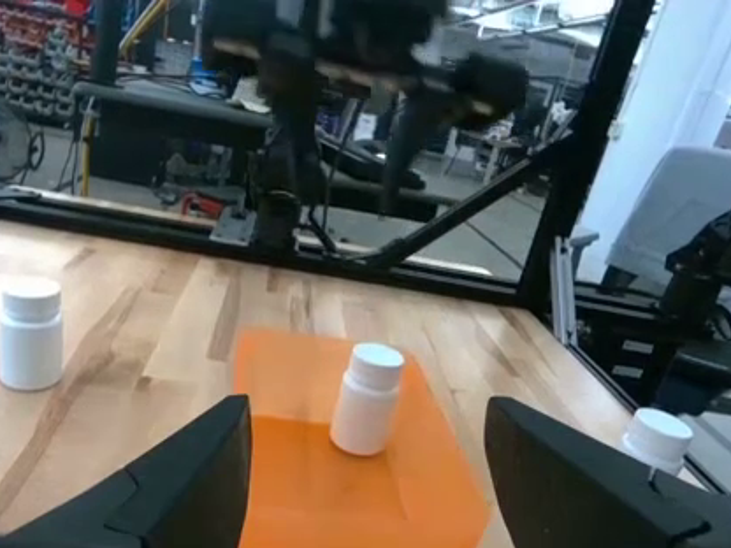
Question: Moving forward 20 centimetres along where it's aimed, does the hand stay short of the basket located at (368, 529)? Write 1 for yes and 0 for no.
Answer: 0

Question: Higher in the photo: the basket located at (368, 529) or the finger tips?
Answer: the finger tips

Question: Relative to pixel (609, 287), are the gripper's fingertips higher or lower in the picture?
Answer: lower

